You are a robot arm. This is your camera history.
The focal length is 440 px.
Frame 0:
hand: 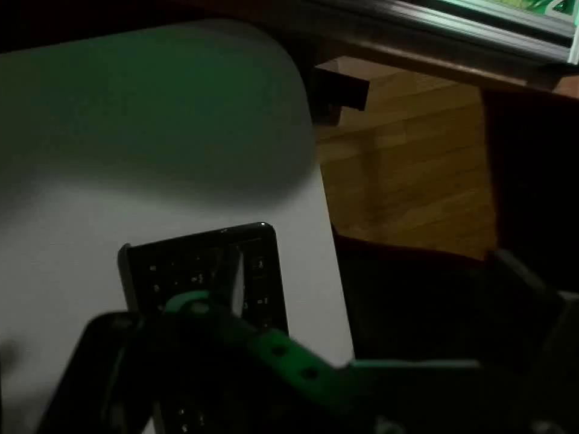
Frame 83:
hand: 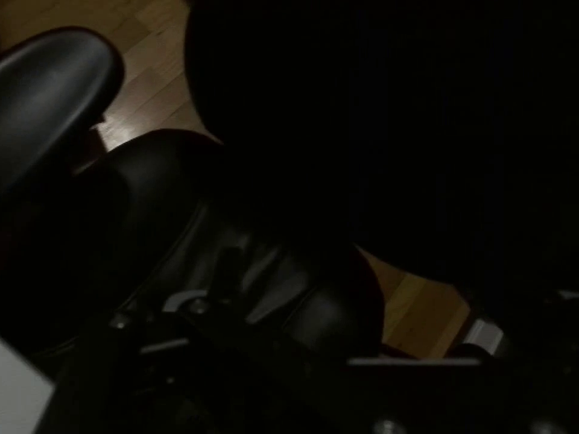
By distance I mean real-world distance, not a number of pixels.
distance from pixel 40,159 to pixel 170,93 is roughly 88.5 centimeters
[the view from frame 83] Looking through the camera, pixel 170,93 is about 119.4 centimeters away.
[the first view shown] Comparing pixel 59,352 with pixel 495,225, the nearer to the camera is pixel 59,352.
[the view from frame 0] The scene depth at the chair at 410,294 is 43.2 centimeters.
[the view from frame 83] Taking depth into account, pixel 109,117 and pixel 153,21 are 31.3 centimeters apart.
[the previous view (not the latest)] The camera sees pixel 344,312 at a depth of 47.8 centimeters.
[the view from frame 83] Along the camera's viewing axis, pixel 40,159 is 36.5 centimeters out.
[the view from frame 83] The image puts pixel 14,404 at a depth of 30.6 centimeters.
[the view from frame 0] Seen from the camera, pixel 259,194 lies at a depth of 42.6 centimeters.
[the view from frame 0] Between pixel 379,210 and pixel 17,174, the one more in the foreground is pixel 17,174.
